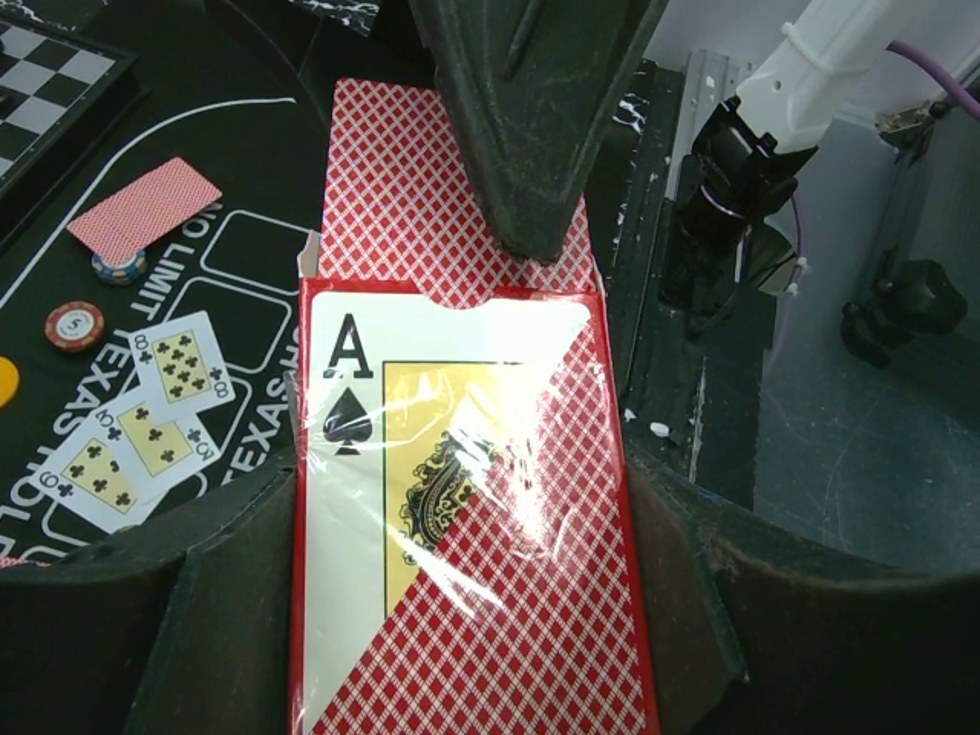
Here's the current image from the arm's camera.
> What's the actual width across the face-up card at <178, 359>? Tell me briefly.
0.063 m, roughly.
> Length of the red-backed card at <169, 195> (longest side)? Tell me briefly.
About 0.113 m.
